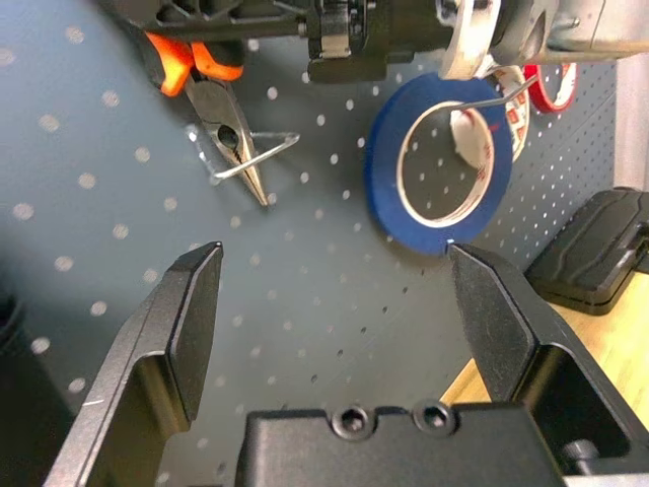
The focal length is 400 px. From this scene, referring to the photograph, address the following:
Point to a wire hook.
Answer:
[259,154]

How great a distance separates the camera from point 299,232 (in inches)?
9.43

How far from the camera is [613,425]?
0.068 metres

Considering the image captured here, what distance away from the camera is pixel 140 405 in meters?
0.079

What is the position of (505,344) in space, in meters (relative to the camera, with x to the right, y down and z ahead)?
(0.043, 0.023, 0.094)

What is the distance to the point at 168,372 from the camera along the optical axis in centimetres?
8.4

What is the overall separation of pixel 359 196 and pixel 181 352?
197 mm

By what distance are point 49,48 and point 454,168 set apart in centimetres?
27.7

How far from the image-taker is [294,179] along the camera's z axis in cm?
23.1

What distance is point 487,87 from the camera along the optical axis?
0.315 metres

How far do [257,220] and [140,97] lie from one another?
8.1 centimetres

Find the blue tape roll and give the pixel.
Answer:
[438, 163]

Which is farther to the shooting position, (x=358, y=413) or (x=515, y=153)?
(x=515, y=153)

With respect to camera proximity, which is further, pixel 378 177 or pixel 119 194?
pixel 378 177

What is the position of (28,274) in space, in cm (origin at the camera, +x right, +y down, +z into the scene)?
(-11.7, 1.1, 15.7)

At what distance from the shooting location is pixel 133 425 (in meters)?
0.076

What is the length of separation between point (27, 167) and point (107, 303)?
64 millimetres

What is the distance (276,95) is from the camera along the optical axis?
21.5 cm

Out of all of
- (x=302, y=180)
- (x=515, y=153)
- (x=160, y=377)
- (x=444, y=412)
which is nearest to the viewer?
(x=444, y=412)
